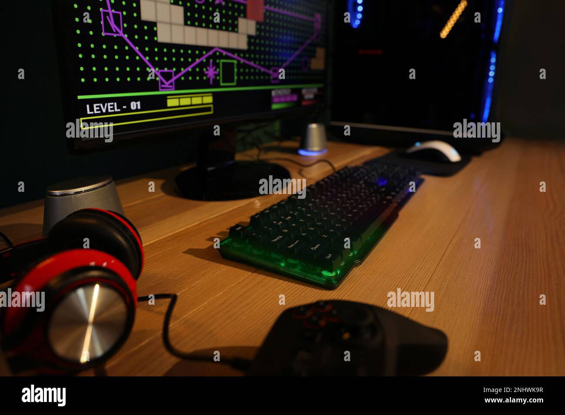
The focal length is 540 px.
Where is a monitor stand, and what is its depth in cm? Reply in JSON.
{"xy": [224, 171], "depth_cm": 91.2}
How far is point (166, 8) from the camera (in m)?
0.706
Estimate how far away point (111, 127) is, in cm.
66.7
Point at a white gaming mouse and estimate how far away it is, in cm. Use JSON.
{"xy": [434, 151], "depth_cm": 113.8}
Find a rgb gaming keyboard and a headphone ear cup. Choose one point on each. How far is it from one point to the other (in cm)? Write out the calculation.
Rgb gaming keyboard: pixel (325, 223), depth ≈ 62.9 cm
Headphone ear cup: pixel (100, 236), depth ≈ 50.3 cm
Gap in the image plane ≈ 22.0 cm
Depth gap = 62.9 − 50.3 = 12.6 cm
Distance = √(gap in the image plane² + depth gap²) = √(22.0² + 12.6²) = 25.4 cm
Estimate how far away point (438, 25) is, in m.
1.197
